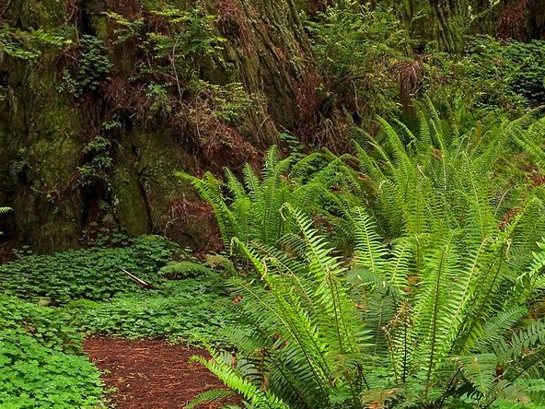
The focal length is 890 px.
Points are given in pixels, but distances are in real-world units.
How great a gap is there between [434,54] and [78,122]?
4.51 m

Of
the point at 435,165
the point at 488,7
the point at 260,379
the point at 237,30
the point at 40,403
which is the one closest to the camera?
the point at 260,379

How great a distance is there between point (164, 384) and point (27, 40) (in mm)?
2575

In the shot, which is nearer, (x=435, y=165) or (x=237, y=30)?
(x=435, y=165)

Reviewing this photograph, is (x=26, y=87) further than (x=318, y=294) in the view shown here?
Yes

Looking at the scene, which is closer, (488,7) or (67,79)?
(67,79)

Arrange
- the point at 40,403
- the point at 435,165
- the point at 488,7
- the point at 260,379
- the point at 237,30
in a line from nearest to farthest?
the point at 260,379 < the point at 40,403 < the point at 435,165 < the point at 237,30 < the point at 488,7

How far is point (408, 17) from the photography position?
1115cm

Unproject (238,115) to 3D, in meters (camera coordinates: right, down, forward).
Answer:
(-0.31, -0.84, 8.63)

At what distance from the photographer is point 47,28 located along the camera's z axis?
28.1 feet

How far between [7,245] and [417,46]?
553cm

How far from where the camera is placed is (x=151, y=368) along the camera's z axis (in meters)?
6.07

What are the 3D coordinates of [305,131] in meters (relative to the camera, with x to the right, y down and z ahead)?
(0.35, -0.76, 9.39)

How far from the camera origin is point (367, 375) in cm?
362

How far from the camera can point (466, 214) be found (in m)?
5.88

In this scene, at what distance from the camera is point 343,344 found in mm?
3662

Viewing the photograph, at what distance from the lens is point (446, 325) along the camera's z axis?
11.9 ft

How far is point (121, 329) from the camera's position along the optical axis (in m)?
6.77

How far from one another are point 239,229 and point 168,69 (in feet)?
6.28

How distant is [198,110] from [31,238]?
196 centimetres

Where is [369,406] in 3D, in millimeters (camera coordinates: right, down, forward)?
(369, 768, 3315)

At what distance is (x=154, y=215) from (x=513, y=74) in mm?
4939

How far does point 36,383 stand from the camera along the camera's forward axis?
213 inches
